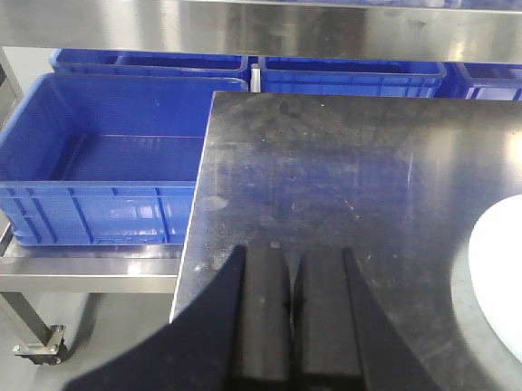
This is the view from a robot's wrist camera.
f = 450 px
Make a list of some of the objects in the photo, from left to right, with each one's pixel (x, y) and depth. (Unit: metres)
stainless steel shelf: [83, 269], 0.781 m
blue plastic crate: [85, 159], 0.957 m

